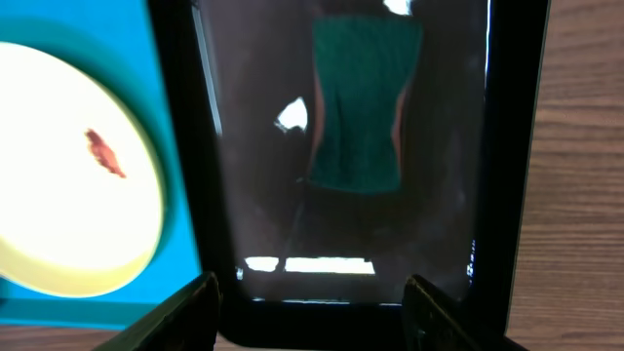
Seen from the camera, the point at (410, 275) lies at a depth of 0.229 meters.
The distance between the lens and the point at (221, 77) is 0.202 meters.
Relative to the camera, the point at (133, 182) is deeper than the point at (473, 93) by 0.044 meters.
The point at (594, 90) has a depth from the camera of 0.180 meters.
